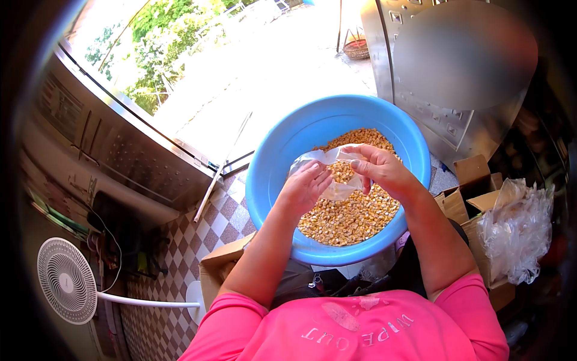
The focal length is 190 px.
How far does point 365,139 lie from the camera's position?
1.730ft

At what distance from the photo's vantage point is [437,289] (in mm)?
223

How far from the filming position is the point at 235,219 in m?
1.117

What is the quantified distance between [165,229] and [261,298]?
1.650 m

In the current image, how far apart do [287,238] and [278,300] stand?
137 millimetres

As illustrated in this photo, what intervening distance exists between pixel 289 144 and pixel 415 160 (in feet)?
1.219

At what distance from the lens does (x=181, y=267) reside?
114.2 centimetres

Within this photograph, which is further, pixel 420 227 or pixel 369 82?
pixel 369 82

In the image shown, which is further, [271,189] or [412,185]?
[271,189]

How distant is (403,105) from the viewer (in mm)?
717

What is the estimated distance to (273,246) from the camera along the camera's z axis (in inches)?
12.81

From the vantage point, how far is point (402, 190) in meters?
0.254

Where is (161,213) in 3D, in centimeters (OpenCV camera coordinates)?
(-126.0, 25.5, 133.0)

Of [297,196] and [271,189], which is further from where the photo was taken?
[271,189]

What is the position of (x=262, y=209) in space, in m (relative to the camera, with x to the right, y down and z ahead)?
(-0.090, 0.061, 0.458)

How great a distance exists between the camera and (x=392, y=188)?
0.264 meters

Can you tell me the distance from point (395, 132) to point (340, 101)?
0.177 meters

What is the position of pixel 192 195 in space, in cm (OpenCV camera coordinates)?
(-88.0, 8.1, 135.3)

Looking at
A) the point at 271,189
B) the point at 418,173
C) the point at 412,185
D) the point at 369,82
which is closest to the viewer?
the point at 412,185

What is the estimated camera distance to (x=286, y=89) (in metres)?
1.940

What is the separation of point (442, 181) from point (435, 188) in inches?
2.19

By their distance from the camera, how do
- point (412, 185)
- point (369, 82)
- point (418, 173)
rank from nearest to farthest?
1. point (412, 185)
2. point (418, 173)
3. point (369, 82)

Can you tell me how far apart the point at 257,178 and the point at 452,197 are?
605mm
